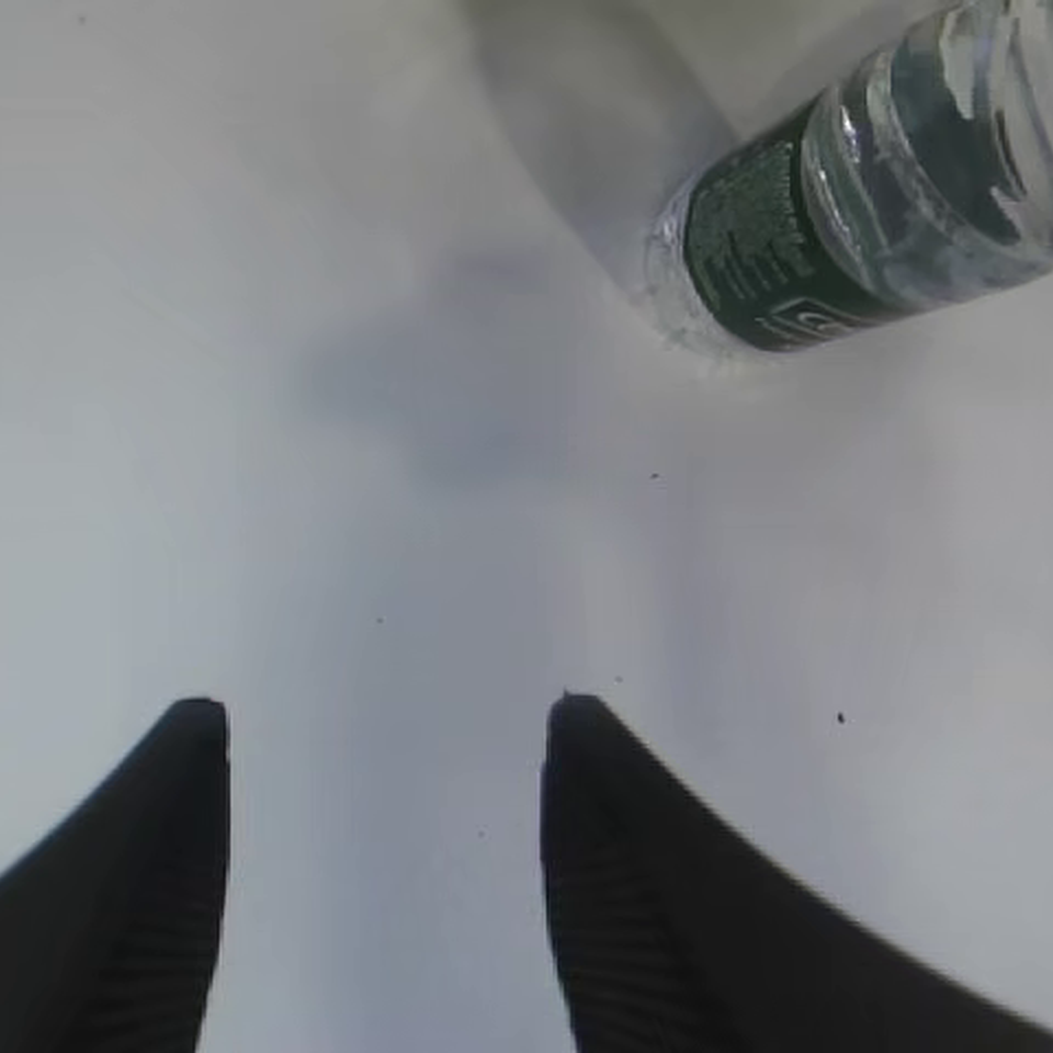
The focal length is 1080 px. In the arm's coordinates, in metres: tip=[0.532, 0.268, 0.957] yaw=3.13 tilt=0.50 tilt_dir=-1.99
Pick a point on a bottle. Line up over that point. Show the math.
Bottle: pixel (911, 191)
Where the gripper would land: (242, 660)
Error right in the picture ~ 0.125 m
Error up in the picture ~ 0.101 m
Picture right, in the arm's axes = (cos(yaw), sin(yaw)) = (cos(3.13), sin(3.13)) = (-1.000, 0.012)
Picture up, in the arm's axes = (-sin(yaw), cos(yaw)) = (-0.012, -1.000)
Move = error right * picture right + error up * picture up = 0.125 * (-1.000, 0.012) + 0.101 * (-0.012, -1.000) = (-0.126, -0.100) m
New position = tip + move = (0.532, 0.268) + (-0.126, -0.100) = (0.406, 0.168) m
Distance to move = sqrt((-0.126)**2 + (-0.100)**2) = 0.161 m
Already lined up (within 0.02 m)? 0.161 >= 0.02, so no
